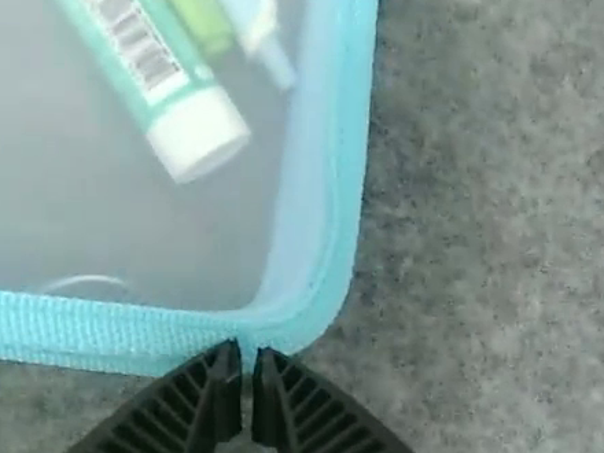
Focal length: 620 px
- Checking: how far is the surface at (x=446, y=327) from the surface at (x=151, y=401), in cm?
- It comes to 8.0 cm.
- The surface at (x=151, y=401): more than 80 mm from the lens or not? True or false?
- True
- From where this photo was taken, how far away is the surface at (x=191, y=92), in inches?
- About 5.8 in from the camera.
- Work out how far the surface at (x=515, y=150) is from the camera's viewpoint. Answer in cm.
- Close to 16.9 cm.
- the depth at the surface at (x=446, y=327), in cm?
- Close to 15.5 cm.
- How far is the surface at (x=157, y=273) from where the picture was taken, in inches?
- Its depth is about 5.4 in.
